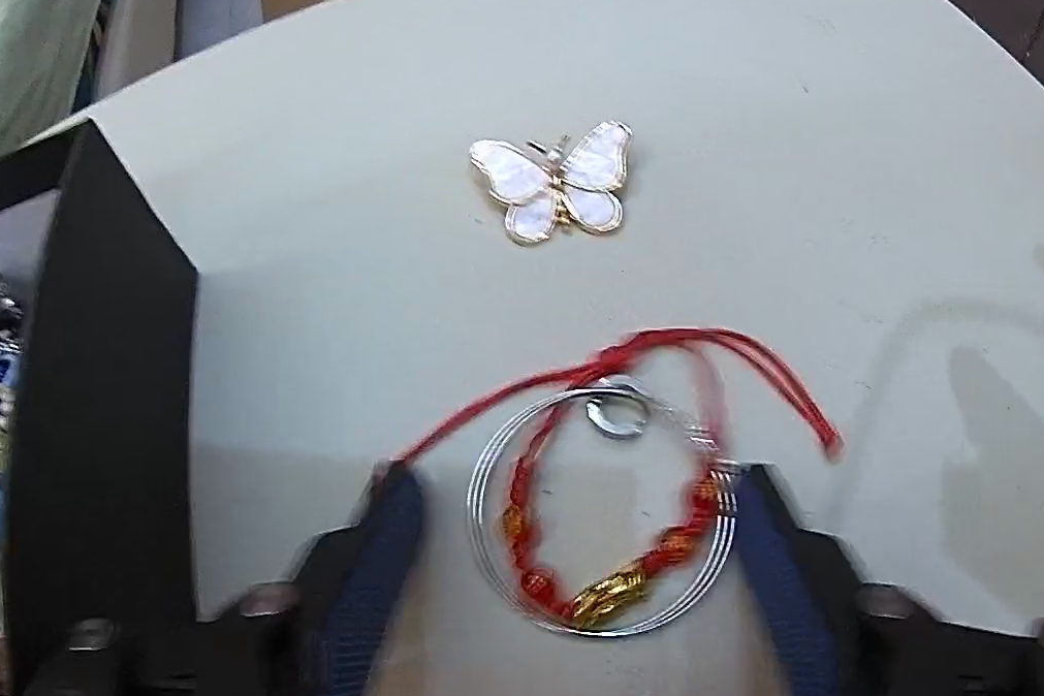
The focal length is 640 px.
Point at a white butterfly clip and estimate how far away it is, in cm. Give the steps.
Position in the image: (571, 187)
Endpoints: (491, 195), (626, 174)
Apparent span = sqrt((626 - 491)**2 + (195 - 174)**2) = 137 px
Actual span ~ 3.4 cm
Depth = focal length * actual span / apparent span = 640 * 3.4 / 137 = 15.9 cm
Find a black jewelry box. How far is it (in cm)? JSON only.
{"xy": [95, 485], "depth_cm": 8.3}
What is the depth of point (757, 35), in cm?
19.0
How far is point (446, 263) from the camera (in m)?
0.148
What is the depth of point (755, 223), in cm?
15.3
